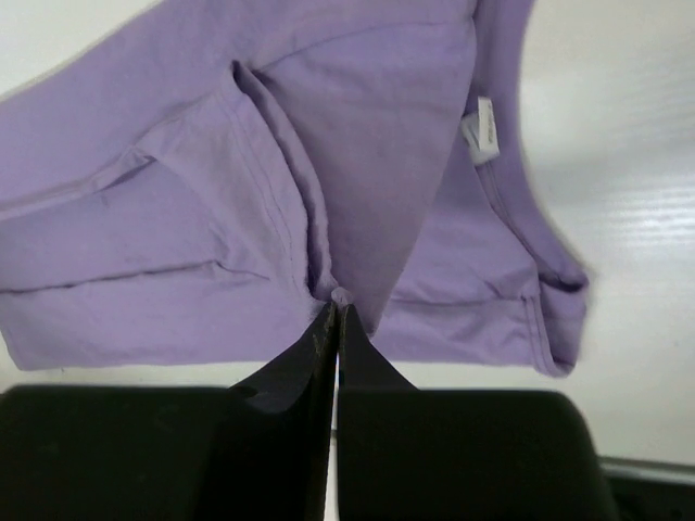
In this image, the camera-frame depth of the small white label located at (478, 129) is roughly 21.0 centimetres.
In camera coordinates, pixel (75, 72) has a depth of 29.7 centimetres.
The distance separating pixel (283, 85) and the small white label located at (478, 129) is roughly 11.3 centimetres.
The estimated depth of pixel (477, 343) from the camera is 27.7 centimetres.
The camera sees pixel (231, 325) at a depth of 36.8 centimetres.
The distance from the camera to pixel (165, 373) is 44.6 centimetres.
